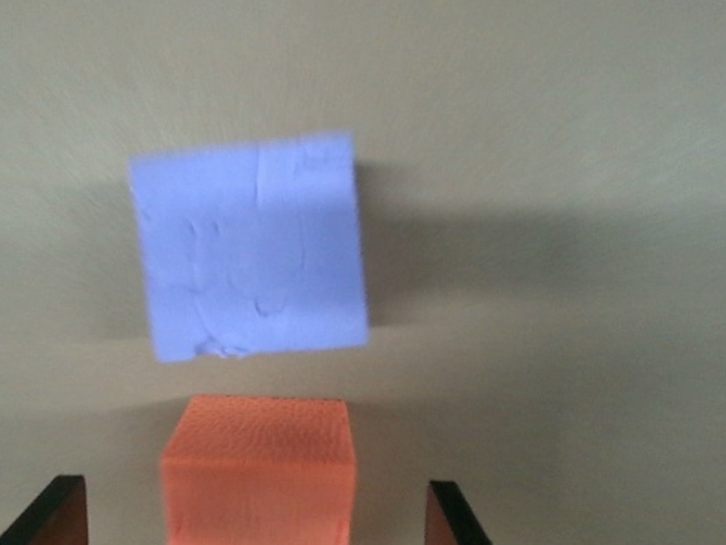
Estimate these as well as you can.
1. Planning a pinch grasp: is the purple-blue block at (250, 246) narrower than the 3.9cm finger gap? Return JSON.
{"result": false}
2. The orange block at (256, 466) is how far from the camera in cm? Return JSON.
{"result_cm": 17.1}
